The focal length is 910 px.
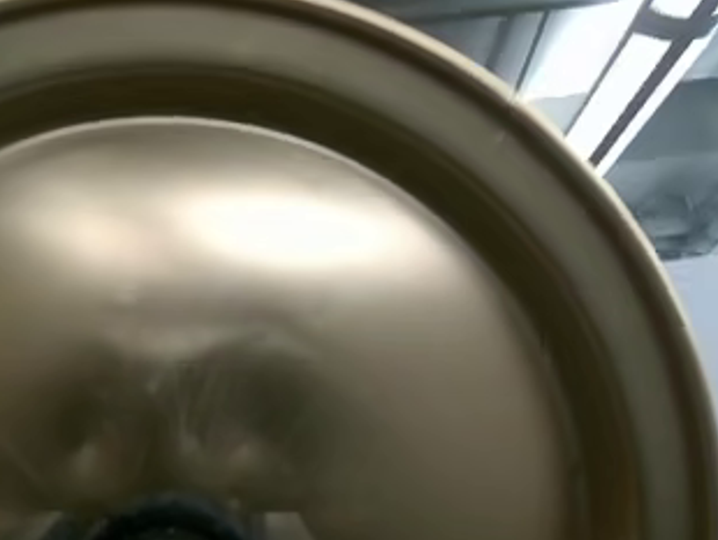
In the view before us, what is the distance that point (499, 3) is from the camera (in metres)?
2.678

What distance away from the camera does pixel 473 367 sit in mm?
158

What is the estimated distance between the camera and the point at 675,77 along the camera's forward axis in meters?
2.897

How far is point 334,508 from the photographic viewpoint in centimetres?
15.2

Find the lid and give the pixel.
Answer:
[200, 281]

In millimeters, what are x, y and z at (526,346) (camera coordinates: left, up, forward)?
(-29, -14, 160)

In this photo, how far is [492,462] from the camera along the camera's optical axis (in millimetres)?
158

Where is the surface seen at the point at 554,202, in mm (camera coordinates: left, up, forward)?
(-32, 11, 155)

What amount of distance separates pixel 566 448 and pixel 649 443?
0.045 feet

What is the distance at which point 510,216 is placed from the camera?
0.156 meters

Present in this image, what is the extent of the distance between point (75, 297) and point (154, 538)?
0.045 metres

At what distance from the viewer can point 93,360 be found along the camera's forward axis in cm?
14.6

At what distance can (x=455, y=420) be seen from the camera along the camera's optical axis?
15.6 centimetres
